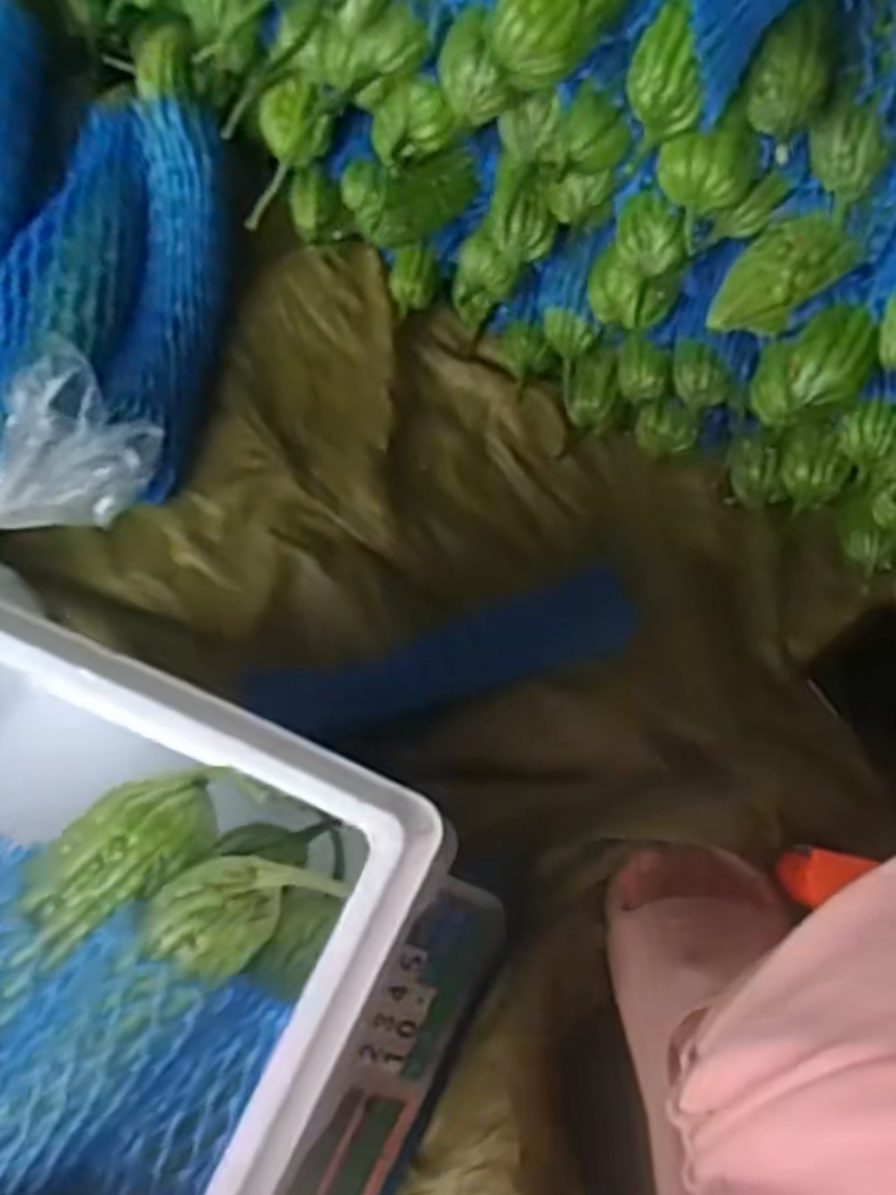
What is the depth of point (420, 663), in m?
0.60
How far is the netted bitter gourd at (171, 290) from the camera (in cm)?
64.0
